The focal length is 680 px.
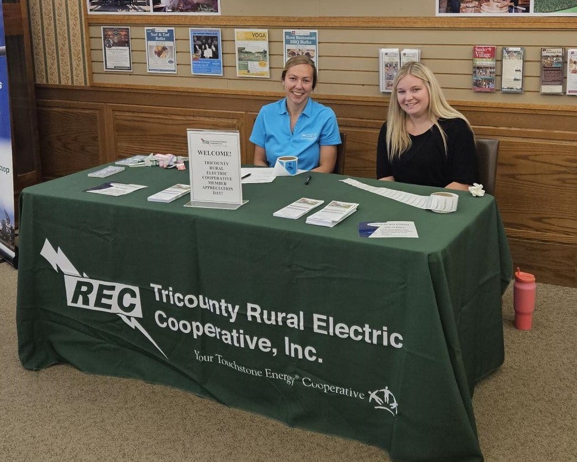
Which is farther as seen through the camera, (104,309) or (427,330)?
(104,309)

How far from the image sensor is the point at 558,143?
12.0 feet

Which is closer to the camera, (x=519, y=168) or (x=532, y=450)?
(x=532, y=450)

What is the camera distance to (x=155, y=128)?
15.6ft

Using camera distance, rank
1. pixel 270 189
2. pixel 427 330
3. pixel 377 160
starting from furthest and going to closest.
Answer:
pixel 377 160 → pixel 270 189 → pixel 427 330

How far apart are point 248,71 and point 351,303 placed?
242 cm

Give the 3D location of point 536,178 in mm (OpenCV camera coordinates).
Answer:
(1365, -287, 3771)

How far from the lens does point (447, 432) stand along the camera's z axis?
2209mm

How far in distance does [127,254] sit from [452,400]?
136 centimetres

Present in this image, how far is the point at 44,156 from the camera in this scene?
5230mm

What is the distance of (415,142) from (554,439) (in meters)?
1.50

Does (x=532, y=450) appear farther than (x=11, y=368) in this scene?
No

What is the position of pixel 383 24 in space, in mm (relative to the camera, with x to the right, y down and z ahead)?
(535, -1163, 3854)

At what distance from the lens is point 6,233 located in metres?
4.36

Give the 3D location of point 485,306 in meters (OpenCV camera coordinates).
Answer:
(0.77, 0.30, 2.67)

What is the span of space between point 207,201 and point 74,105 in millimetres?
2786

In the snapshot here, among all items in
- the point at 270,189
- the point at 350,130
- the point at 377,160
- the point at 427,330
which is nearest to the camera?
the point at 427,330

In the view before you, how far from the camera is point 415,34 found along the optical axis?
380 centimetres

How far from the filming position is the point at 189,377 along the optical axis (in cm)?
278

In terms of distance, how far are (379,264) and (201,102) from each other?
8.81 feet

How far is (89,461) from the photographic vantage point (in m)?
2.40

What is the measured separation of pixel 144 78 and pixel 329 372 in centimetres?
298

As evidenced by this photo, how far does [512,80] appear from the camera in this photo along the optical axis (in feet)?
12.0
